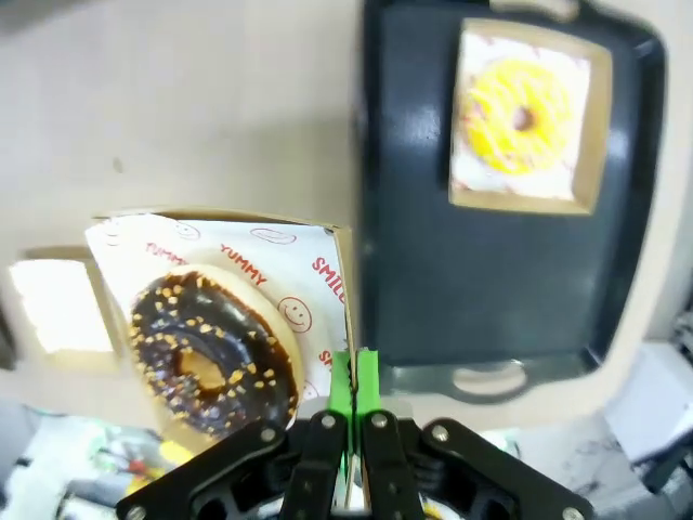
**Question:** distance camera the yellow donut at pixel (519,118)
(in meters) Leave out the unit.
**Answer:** 0.258

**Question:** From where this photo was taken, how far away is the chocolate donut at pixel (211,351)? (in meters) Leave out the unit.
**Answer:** 0.143

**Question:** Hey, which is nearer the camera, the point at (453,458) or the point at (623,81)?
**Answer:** point at (453,458)

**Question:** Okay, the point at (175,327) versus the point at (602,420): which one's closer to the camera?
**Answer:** point at (175,327)

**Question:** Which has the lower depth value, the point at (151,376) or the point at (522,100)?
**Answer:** point at (151,376)

